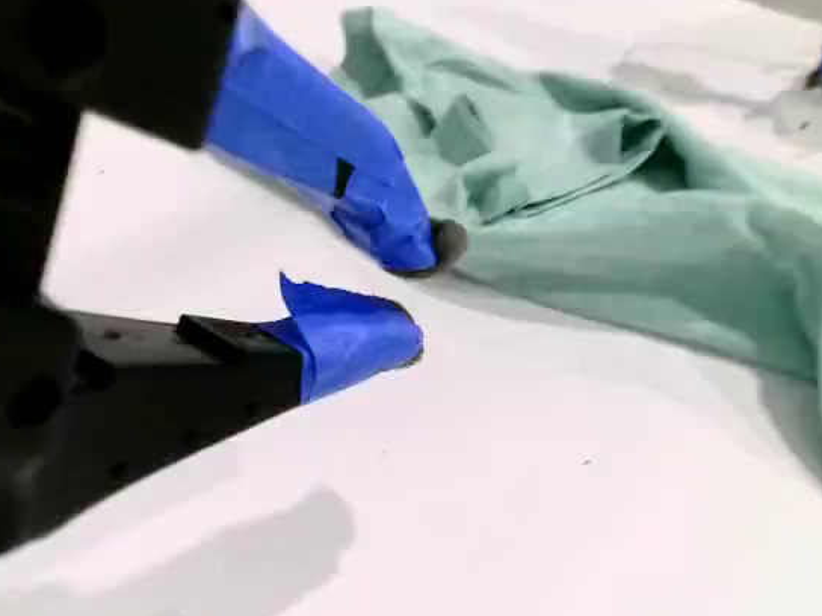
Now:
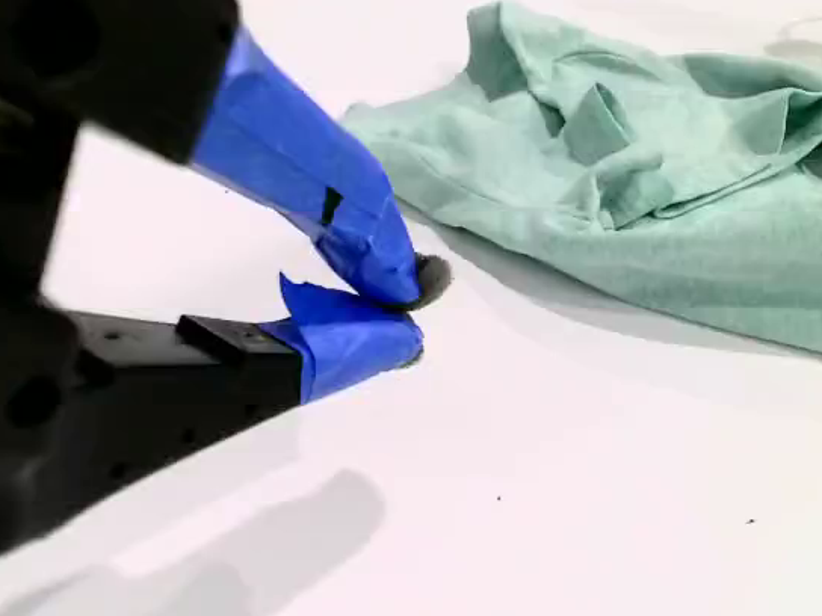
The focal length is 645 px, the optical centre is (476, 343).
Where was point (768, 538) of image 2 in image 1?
[593, 458]
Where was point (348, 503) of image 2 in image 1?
[243, 449]
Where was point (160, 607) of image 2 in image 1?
[71, 545]
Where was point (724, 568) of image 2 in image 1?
[558, 482]
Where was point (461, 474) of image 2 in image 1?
[346, 421]
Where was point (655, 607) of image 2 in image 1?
[503, 515]
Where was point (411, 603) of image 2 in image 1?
[304, 526]
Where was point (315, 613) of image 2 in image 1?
[217, 540]
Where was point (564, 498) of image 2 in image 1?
[435, 436]
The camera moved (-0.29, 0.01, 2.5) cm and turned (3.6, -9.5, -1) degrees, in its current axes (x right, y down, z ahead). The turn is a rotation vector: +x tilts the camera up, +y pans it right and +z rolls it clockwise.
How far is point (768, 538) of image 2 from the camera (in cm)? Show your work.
In image 1: (593, 458)
Lens distortion: too large to triangulate
Estimated depth ≈ 14.1 cm
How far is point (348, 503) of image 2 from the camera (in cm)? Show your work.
In image 1: (243, 449)
Lens distortion: too large to triangulate
Estimated depth ≈ 14.6 cm
